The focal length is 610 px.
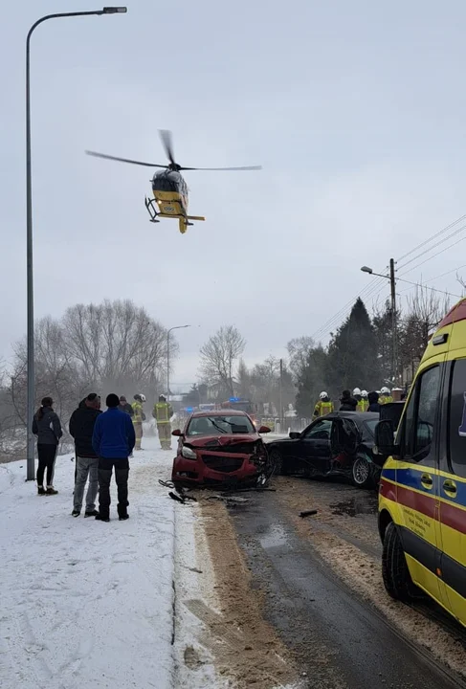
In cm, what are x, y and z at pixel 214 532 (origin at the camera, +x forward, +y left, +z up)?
(805, 24, -250)

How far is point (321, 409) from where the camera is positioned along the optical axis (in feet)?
60.2

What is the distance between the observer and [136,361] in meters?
74.8

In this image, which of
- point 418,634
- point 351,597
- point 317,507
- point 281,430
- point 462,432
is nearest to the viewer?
point 462,432

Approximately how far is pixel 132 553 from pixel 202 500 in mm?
4076

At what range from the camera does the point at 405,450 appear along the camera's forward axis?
4895mm

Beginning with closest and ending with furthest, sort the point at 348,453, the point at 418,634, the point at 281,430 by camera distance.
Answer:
1. the point at 418,634
2. the point at 348,453
3. the point at 281,430

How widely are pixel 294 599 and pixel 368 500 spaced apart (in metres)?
5.14

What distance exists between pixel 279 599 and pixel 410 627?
1.22 m

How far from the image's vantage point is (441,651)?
4102 mm

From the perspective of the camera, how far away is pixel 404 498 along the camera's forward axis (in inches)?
188

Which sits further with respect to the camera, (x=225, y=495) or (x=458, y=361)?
(x=225, y=495)

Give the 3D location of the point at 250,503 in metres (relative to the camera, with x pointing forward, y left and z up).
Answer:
(10.26, -0.29, -2.70)

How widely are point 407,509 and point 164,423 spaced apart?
666 inches

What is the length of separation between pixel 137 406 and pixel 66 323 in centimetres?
5620

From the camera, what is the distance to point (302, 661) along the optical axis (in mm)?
4039

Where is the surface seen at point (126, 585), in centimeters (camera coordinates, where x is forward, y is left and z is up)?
(541, 95, -215)

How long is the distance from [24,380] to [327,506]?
21.8 m

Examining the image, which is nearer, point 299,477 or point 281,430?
point 299,477

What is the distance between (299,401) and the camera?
5841cm

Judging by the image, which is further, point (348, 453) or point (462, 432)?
point (348, 453)

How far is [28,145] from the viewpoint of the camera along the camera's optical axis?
1445 centimetres

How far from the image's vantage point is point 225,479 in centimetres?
1124
